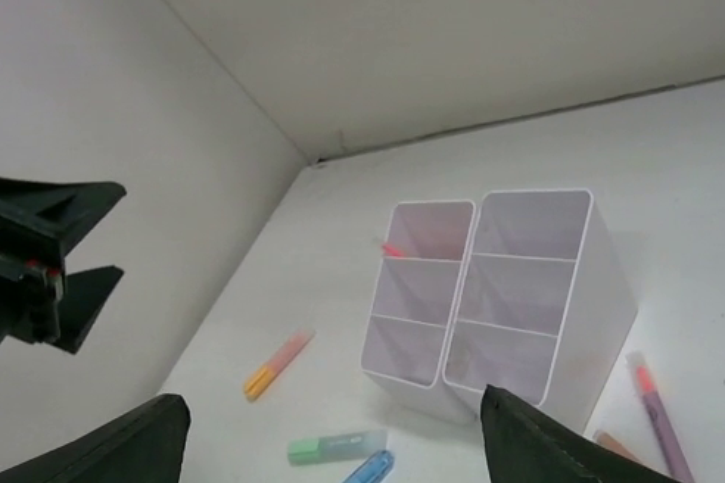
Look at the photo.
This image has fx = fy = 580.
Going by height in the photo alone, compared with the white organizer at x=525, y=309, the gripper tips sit lower.
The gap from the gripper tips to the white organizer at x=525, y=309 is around 14.9 in.
